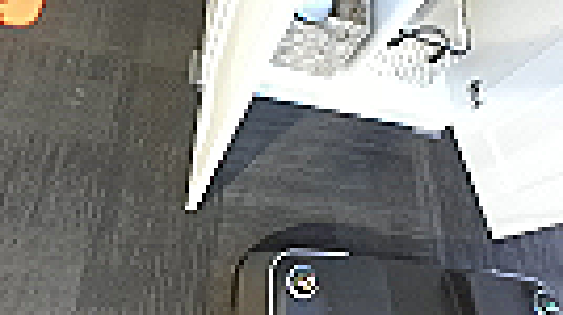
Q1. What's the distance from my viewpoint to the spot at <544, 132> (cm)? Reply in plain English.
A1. From where the picture was taken, the spot at <544, 132> is about 94.7 cm away.

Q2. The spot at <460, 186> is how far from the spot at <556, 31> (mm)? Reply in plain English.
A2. Straight-line distance, the spot at <556, 31> to the spot at <460, 186>: 499 mm.

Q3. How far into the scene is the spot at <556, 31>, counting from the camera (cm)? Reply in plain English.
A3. Seen from the camera, the spot at <556, 31> lies at a depth of 94.1 cm.

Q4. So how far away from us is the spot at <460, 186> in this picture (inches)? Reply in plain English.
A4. From the viewpoint of this photo, the spot at <460, 186> is 48.0 in away.

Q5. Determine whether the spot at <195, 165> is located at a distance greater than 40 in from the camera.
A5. no

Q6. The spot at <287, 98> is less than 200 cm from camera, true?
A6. yes

